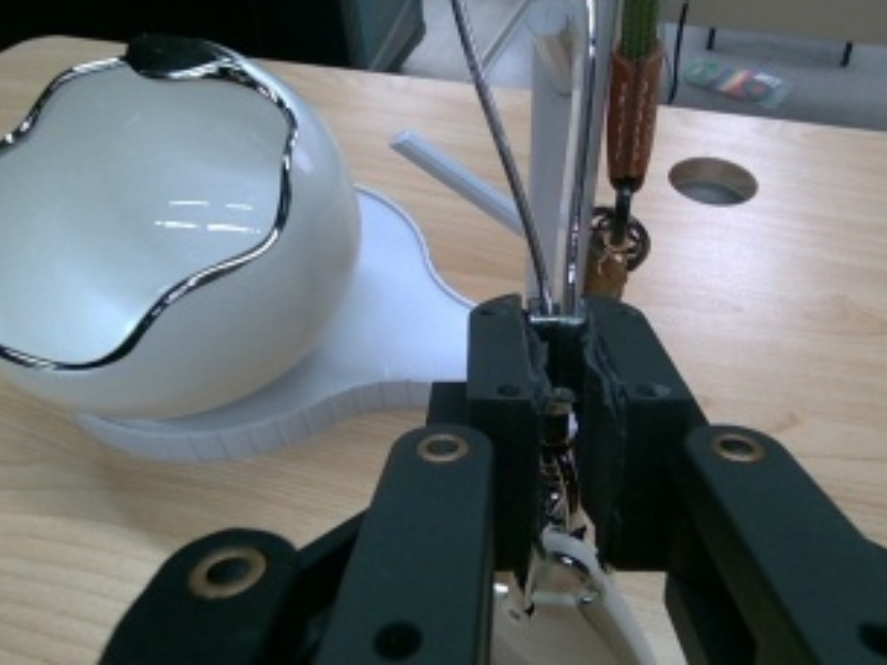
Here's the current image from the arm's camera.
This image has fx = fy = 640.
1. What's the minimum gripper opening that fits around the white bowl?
11.8 centimetres
